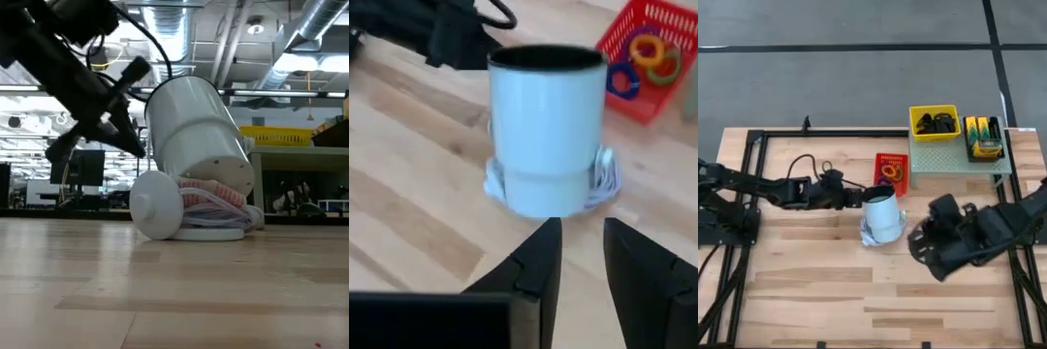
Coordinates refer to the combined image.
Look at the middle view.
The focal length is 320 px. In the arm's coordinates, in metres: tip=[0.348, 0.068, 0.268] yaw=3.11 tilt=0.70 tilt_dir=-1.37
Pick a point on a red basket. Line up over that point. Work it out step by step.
Red basket: pixel (650, 54)
Going straight down, the gripper lands at: (606, 264)
Error right in the image ≈ 0.072 m
Error up in the image ≈ 0.273 m
Image right, in the arm's axes = (cos(yaw), sin(yaw)) = (cos(3.11), sin(3.11)) = (-1.000, 0.032)
Image up, in the arm's axes = (-sin(yaw), cos(yaw)) = (-0.032, -1.000)
Move = error right × image right + error up × image up = 0.072 × (-1.000, 0.032) + 0.273 × (-0.032, -1.000) = (-0.081, -0.271) m
New position = tip + move = (0.348, 0.068) + (-0.081, -0.271) = (0.267, -0.203) m
Distance to move = √((-0.081)² + (-0.271)²) = 0.283 m
Lined up before moving (within 0.02 m)? 0.283 ≥ 0.02, so no
